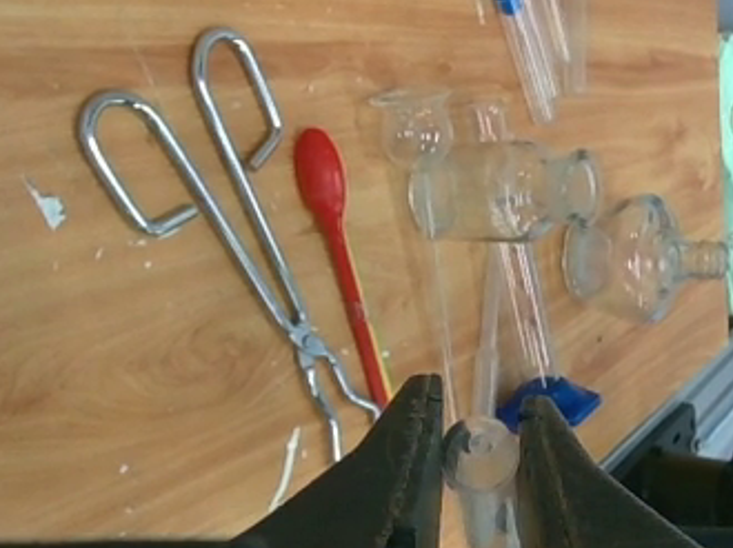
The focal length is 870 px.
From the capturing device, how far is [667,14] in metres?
0.628

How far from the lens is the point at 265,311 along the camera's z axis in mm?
337

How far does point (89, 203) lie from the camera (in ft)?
0.920

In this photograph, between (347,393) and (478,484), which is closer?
(478,484)

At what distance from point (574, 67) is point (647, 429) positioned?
282 millimetres

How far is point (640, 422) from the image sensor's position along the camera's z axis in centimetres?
61.9

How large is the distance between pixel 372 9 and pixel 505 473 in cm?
27.9

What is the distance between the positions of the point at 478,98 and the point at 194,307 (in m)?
0.201

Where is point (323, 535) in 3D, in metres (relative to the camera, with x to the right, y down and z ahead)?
(-0.004, 0.025, 0.082)

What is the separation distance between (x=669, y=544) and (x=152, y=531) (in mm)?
252

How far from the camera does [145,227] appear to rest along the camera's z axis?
0.292 m

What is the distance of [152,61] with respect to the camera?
295mm

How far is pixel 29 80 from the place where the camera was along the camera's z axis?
0.868ft

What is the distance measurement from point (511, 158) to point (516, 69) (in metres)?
0.113

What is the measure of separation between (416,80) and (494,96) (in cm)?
6.6

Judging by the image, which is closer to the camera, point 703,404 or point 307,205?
point 307,205

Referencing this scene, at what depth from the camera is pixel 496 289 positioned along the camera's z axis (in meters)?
0.460

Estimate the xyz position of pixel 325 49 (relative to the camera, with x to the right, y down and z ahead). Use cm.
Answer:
(-1.6, -9.0, 35.6)

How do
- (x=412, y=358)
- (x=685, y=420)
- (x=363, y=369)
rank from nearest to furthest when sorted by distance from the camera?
(x=363, y=369)
(x=412, y=358)
(x=685, y=420)

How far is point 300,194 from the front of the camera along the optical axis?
347 millimetres

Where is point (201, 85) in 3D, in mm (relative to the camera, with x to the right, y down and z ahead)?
(-55, -64, 306)

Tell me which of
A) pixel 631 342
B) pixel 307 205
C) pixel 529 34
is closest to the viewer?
pixel 307 205

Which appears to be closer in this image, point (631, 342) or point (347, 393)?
point (347, 393)
